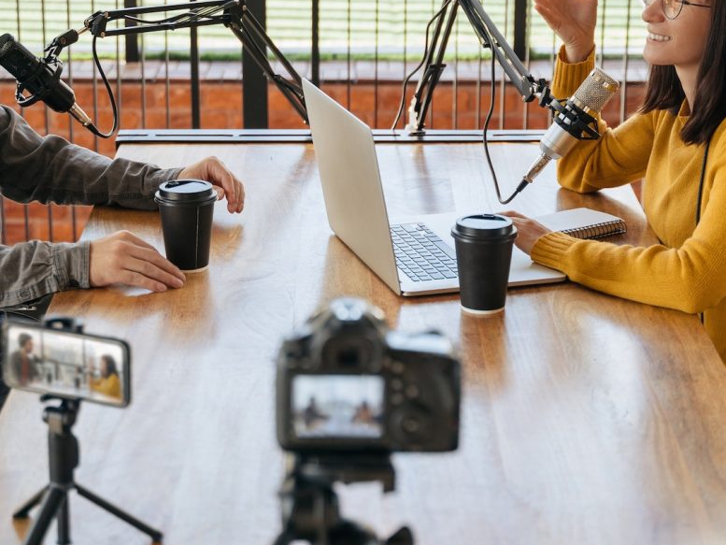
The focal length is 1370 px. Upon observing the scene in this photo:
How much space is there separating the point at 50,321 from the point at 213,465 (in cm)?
25

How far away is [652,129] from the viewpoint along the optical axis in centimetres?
226

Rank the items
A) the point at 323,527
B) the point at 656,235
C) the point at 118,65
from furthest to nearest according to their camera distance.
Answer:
the point at 118,65 → the point at 656,235 → the point at 323,527

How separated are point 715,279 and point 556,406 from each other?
40cm

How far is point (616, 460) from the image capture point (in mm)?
1348

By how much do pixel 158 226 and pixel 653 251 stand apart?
75cm

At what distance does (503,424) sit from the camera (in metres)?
1.42

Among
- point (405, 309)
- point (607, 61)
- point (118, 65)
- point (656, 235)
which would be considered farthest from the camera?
point (607, 61)

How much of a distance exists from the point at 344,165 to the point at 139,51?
292 cm

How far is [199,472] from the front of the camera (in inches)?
51.7

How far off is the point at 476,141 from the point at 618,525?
142 centimetres

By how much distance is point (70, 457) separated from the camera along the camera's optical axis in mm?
1176

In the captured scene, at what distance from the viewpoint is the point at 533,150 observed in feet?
8.28

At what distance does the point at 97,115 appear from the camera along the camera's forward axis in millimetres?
4425

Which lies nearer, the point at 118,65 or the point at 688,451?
the point at 688,451

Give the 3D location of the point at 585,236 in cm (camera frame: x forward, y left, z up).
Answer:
(203, -33, 5)

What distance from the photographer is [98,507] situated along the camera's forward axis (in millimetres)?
1241

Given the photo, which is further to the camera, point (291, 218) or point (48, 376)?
point (291, 218)

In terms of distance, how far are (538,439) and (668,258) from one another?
0.47m

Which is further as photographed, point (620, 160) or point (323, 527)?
point (620, 160)

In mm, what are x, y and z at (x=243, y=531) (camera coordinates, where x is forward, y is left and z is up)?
(1217, 105, -227)

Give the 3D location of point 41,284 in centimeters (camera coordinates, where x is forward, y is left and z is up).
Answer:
(176, 41, -2)

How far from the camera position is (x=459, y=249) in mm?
1688
